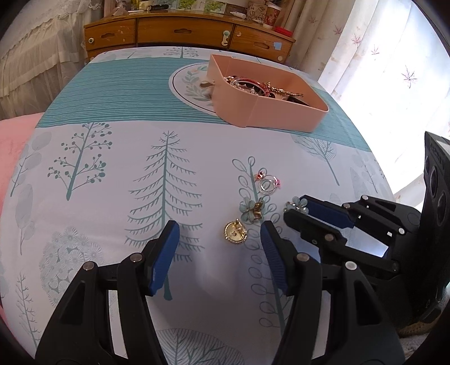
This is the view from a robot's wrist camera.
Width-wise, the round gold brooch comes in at 1.9 cm.
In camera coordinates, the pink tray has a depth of 20.2 cm.
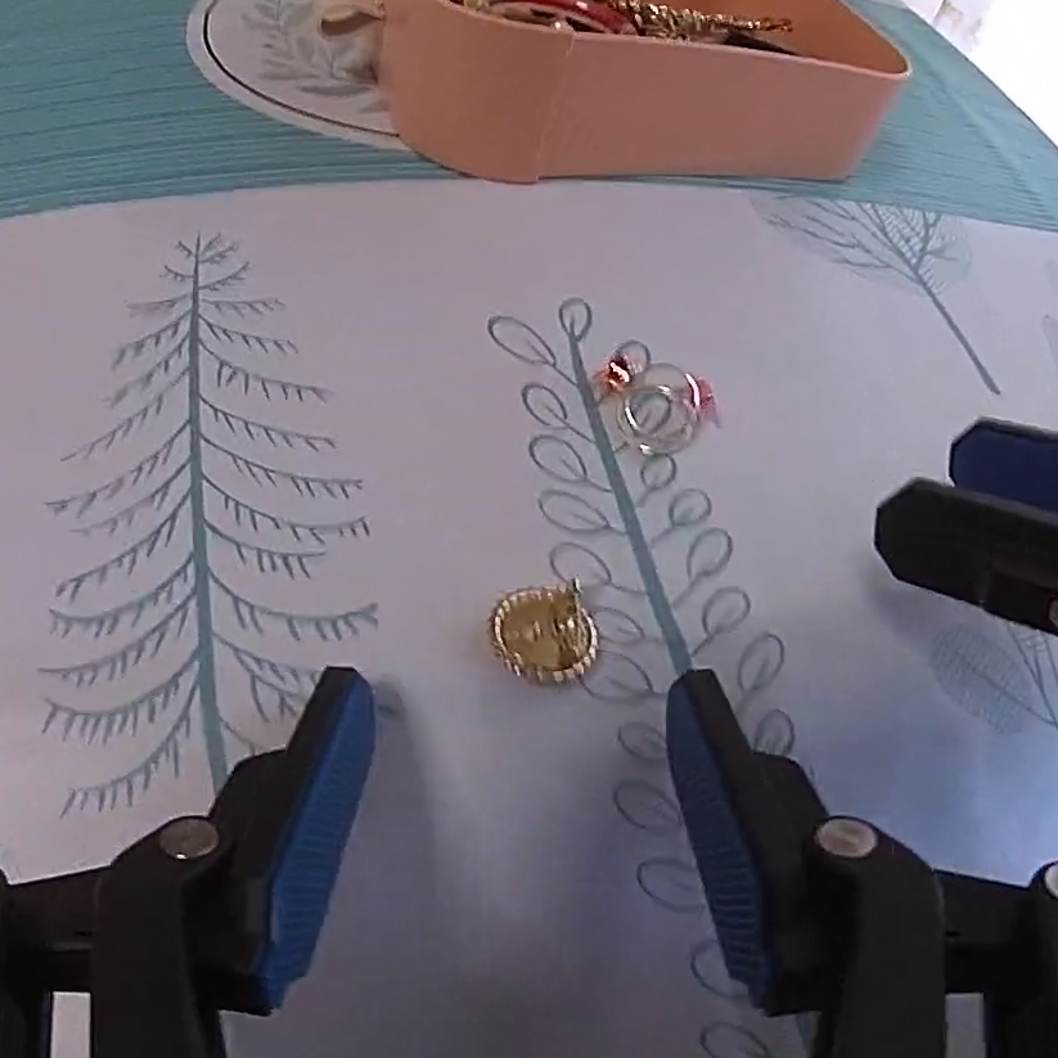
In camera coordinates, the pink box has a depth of 19.5 cm.
